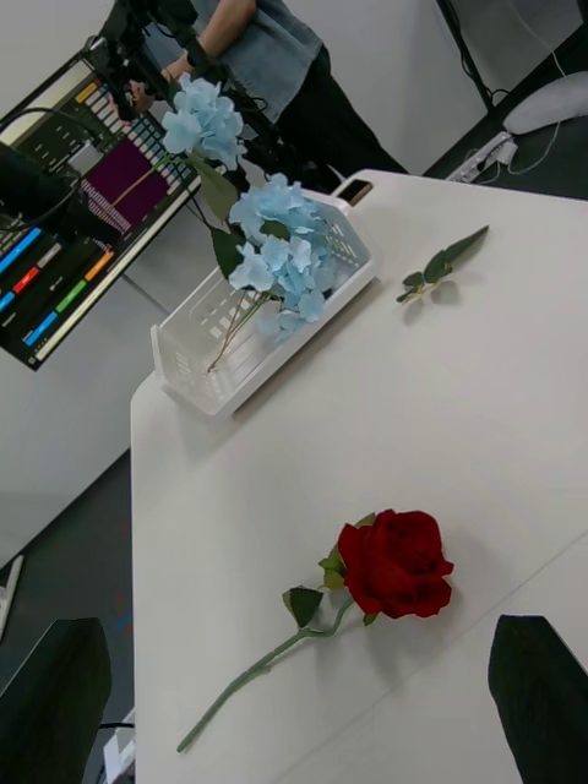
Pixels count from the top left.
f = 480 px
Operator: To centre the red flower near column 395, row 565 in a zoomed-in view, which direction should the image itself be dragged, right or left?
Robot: Left
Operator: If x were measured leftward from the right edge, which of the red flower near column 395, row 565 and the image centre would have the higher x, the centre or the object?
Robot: The centre
